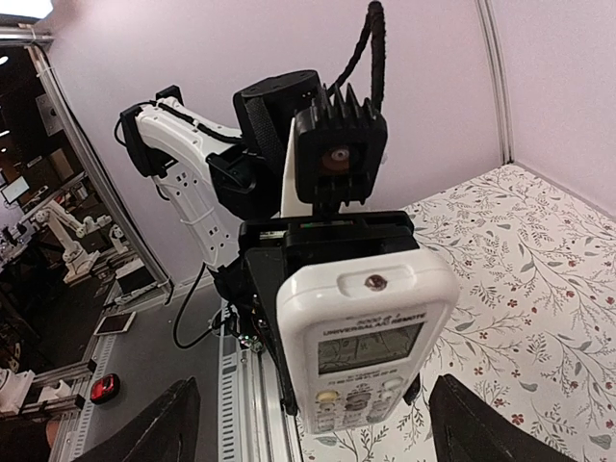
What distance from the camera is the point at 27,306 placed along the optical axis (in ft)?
8.510

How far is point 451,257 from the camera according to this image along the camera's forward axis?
58.9 centimetres

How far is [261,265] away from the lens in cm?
16.1

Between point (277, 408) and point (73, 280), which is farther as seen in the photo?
point (73, 280)

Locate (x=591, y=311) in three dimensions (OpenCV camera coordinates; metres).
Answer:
(0.433, 0.126, 0.365)

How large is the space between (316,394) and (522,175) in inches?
33.24

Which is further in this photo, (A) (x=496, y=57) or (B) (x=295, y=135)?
(A) (x=496, y=57)

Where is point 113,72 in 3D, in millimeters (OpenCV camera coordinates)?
(-425, -339, 567)

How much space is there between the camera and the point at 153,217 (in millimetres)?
745

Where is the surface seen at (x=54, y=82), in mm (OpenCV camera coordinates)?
(-571, -329, 528)

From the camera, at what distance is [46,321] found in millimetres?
2618

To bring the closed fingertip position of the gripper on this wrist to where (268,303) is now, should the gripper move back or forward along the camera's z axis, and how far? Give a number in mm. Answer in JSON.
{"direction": "forward", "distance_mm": 54}

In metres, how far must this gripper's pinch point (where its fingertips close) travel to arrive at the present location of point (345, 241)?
0.095

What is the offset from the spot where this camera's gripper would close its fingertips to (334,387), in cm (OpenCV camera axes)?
(0.7, 0.1, 1.0)

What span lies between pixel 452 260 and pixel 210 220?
44.3 centimetres

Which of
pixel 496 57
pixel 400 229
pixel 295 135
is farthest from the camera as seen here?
pixel 496 57

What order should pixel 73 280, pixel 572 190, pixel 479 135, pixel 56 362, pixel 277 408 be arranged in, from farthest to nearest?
pixel 56 362 → pixel 73 280 → pixel 479 135 → pixel 572 190 → pixel 277 408

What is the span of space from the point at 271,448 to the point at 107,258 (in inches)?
44.07

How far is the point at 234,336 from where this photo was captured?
600mm

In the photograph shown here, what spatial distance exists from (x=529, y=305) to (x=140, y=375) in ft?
2.473

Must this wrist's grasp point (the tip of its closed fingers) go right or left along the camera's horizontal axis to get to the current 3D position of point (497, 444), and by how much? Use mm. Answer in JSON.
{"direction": "right", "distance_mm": 39}

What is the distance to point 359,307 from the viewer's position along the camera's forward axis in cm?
7.4

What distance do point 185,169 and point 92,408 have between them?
0.566m

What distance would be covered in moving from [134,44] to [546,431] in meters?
0.955

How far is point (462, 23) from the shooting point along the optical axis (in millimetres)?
645

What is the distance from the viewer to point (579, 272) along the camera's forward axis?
0.429 m

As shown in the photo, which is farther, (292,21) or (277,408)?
(292,21)
